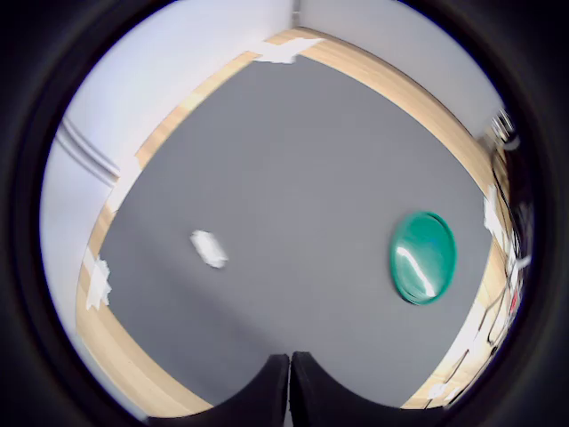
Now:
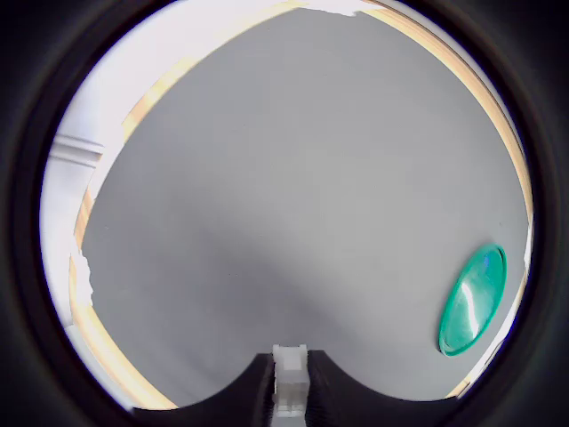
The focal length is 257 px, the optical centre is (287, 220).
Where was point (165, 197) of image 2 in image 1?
[185, 206]
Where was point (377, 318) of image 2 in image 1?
[335, 270]
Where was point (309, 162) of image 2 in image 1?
[278, 178]
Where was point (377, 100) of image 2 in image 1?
[318, 135]
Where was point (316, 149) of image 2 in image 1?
[281, 169]
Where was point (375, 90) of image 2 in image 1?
[317, 127]
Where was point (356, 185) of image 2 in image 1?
[307, 188]
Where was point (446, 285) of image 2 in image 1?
[384, 244]
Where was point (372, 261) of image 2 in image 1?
[323, 231]
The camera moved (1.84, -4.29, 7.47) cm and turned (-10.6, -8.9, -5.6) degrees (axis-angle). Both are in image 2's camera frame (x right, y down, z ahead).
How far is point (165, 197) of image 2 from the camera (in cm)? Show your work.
Match in image 1: (185, 206)
Lens distortion: too large to triangulate
Depth ≈ 13.0 cm
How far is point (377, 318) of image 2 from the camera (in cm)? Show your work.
Match in image 1: (335, 270)
Lens distortion: too large to triangulate
Depth ≈ 11.3 cm
